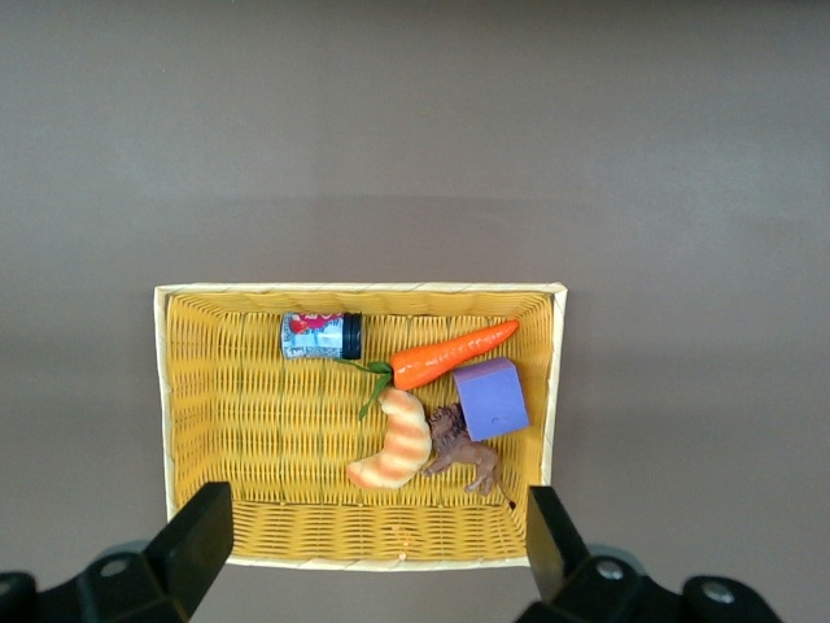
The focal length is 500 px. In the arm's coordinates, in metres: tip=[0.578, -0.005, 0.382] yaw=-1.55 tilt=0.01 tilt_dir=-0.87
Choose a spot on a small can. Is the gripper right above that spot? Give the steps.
Small can: pixel (313, 336)
Where the gripper would land: (400, 331)
Gap right in the picture: about -0.085 m
Gap up in the picture: about 0.003 m
Picture right, in the arm's axes = (cos(yaw), sin(yaw)) = (cos(-1.55), sin(-1.55)) = (0.021, -1.000)
Picture up, in the arm's axes = (-sin(yaw), cos(yaw)) = (1.000, 0.021)
Move = gap right * picture right + gap up * picture up = -0.085 * (0.021, -1.000) + 0.003 * (1.000, 0.021) = (0.001, 0.085) m
New position = tip + move = (0.578, -0.005) + (0.001, 0.085) = (0.579, 0.080) m
Distance to move = sqrt(0.001^2 + 0.085^2) = 0.085 m
Lined up (within 0.02 m)? 0.085 >= 0.02, so no
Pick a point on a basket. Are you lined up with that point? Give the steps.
Basket: pixel (263, 422)
Where the gripper would land: (400, 331)
Gap right in the picture: about -0.152 m
Gap up in the picture: about -0.099 m
Picture right, in the arm's axes = (cos(yaw), sin(yaw)) = (cos(-1.55), sin(-1.55)) = (0.021, -1.000)
Picture up, in the arm's axes = (-sin(yaw), cos(yaw)) = (1.000, 0.021)
Move = gap right * picture right + gap up * picture up = -0.152 * (0.021, -1.000) + (-0.099) * (1.000, 0.021) = (-0.102, 0.150) m
New position = tip + move = (0.578, -0.005) + (-0.102, 0.150) = (0.476, 0.145) m
Distance to move = sqrt((-0.102)^2 + 0.150^2) = 0.181 m
Lined up (within 0.02 m)? 0.181 >= 0.02, so no
